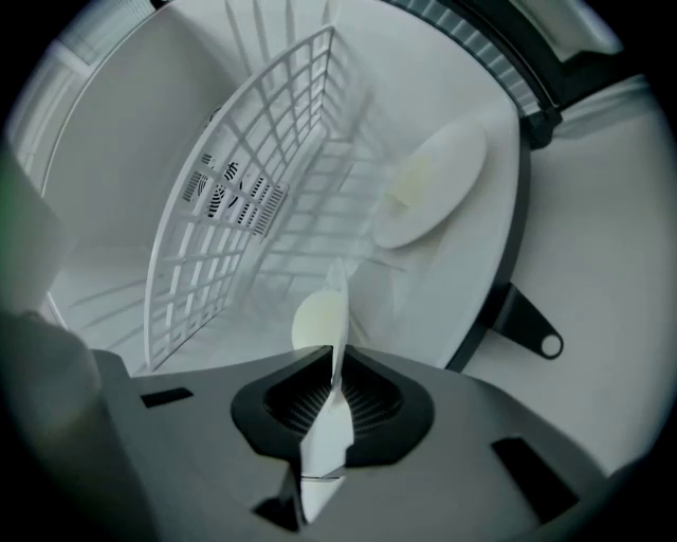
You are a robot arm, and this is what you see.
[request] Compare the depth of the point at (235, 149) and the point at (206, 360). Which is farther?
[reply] the point at (206, 360)
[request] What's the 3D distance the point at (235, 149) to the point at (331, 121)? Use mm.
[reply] 186 mm
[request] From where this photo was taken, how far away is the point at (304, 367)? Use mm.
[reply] 74 mm
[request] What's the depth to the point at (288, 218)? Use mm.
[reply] 241 mm
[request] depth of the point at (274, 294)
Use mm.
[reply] 255 mm
